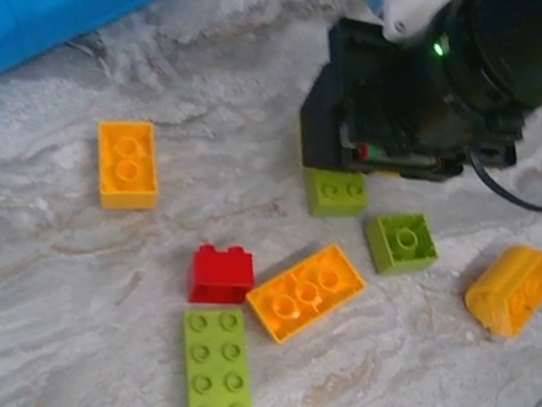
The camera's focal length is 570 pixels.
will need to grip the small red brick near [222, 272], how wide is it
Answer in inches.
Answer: 1.3
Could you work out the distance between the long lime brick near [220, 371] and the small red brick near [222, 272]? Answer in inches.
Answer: 2.0
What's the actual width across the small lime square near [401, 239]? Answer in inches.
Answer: 1.5
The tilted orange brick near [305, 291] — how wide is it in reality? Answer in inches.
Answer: 1.3
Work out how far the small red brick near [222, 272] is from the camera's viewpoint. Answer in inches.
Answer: 11.8
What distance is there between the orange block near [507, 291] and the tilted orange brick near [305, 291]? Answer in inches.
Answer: 4.7
